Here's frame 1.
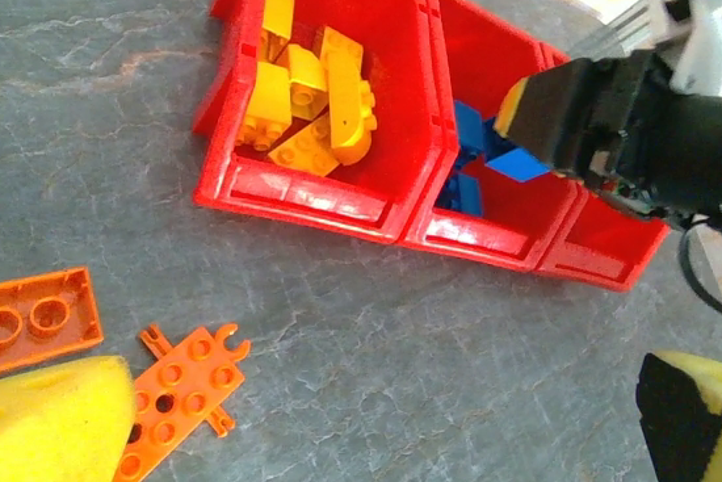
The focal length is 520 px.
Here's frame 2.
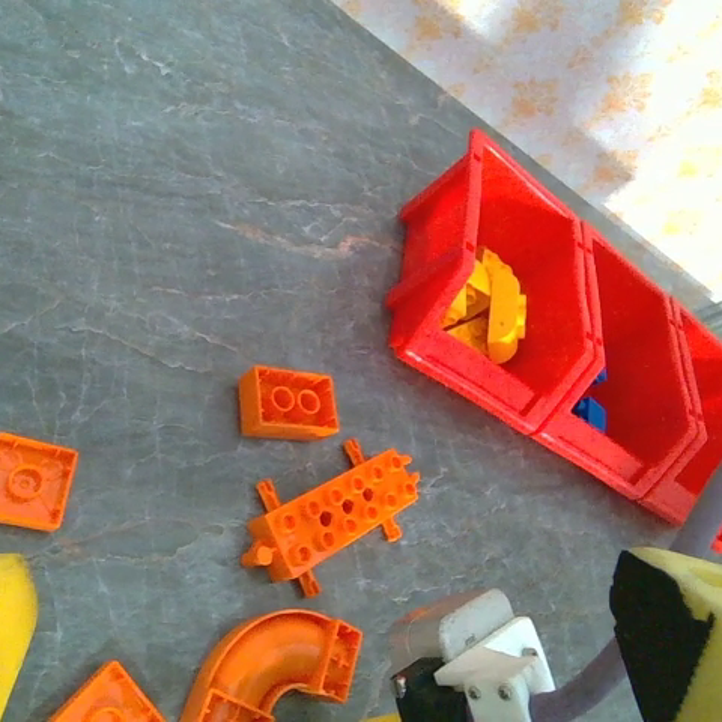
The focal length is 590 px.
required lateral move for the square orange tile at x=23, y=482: left
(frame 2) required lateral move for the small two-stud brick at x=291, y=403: left
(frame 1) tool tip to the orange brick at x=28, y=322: 172mm
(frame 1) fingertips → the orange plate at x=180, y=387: 159mm
